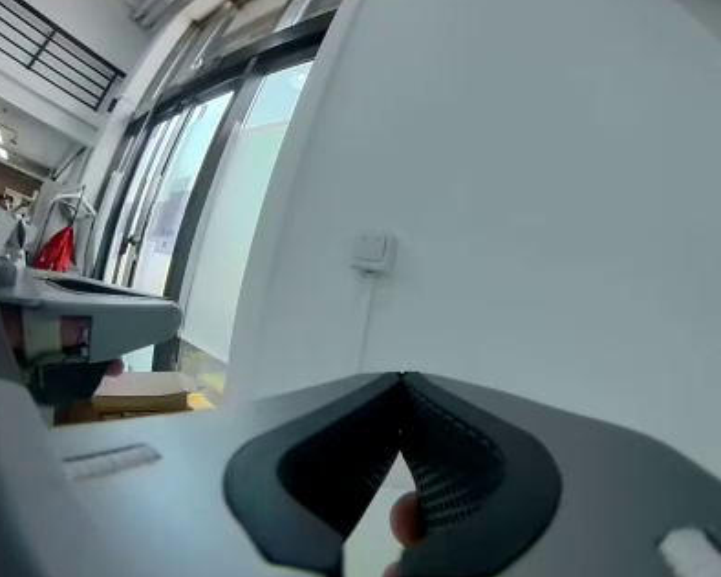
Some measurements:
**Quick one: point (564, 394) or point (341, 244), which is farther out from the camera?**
Point (341, 244)

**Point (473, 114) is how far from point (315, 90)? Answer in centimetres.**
51.8 centimetres

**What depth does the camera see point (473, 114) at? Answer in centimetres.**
52.3 centimetres

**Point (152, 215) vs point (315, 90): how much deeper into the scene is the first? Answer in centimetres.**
112.4 centimetres

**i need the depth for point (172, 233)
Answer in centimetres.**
163.3 centimetres

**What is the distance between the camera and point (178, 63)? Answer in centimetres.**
291.4 centimetres

